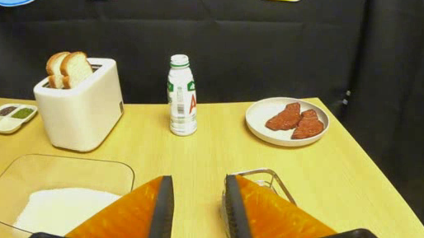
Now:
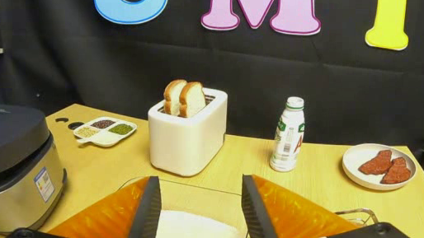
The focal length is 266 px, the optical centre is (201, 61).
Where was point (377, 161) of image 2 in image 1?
[284, 116]
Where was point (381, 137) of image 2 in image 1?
[287, 90]
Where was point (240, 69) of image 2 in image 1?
[130, 36]
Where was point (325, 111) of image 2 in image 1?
[221, 69]
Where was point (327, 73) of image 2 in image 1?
[220, 30]
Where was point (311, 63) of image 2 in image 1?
[202, 21]
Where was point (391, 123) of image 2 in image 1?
[296, 75]
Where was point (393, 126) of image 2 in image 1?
[298, 78]
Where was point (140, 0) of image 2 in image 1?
out of view
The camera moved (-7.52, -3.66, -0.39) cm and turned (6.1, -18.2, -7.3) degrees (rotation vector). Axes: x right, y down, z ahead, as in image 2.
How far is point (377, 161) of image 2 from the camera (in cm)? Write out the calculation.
Match in image 1: (284, 116)
Lens distortion: too large to triangulate
Depth ≈ 53.4 cm
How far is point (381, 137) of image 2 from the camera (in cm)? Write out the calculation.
Match in image 1: (287, 90)
Lens distortion: too large to triangulate
Depth ≈ 74.5 cm
